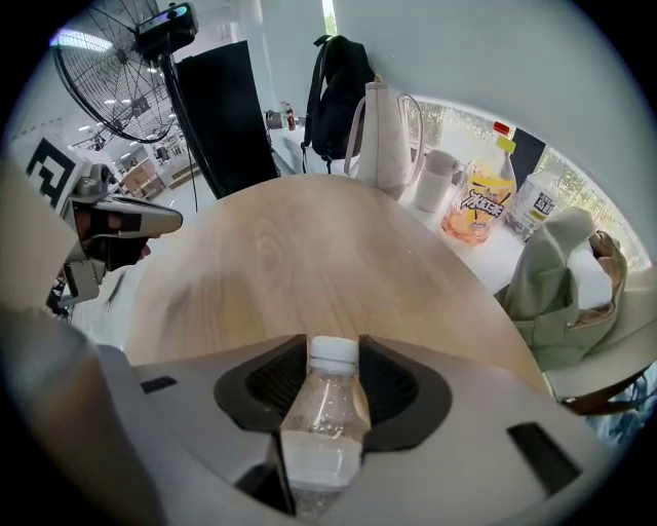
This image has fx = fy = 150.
Not the pixel distance, the real one: how far is pixel (299,164) from pixel (249,205)? Write numbers in words. Answer: Eighty-three centimetres
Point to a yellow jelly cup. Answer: Not in this picture
Does this frame include the white cap? Answer: Yes
